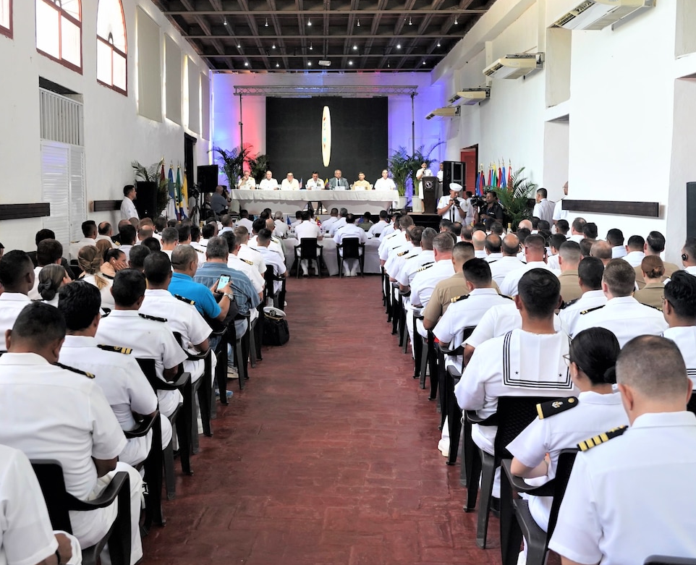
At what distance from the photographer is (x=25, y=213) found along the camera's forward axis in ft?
24.5

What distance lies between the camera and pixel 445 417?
4560mm

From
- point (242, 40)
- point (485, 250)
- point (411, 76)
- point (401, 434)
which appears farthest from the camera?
point (411, 76)

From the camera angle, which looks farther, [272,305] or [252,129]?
[252,129]

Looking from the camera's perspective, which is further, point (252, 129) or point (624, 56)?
point (252, 129)

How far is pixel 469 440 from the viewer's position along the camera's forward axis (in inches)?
142

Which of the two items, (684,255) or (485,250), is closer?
(684,255)

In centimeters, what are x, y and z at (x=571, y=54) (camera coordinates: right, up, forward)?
(331, 338, 1078)

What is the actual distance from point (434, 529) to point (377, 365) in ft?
10.5

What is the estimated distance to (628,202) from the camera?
8.46 meters

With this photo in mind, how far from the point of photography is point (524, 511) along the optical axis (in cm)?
252

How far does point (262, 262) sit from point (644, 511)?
19.4 ft

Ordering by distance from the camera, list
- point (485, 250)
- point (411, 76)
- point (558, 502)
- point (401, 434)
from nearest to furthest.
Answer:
point (558, 502)
point (401, 434)
point (485, 250)
point (411, 76)

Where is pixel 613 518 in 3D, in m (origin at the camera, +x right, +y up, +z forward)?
(0.60, -0.54, 1.68)

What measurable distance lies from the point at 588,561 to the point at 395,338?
19.4 ft

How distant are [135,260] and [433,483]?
238cm

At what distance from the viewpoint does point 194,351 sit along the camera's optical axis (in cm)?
423

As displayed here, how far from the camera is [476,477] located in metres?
3.50

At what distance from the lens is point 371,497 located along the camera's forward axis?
3.67m

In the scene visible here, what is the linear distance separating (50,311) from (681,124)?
6.94 m

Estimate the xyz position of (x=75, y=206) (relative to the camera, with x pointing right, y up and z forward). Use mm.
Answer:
(-3531, 986, 9359)

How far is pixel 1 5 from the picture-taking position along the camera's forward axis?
23.1 feet

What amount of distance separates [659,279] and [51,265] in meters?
3.45
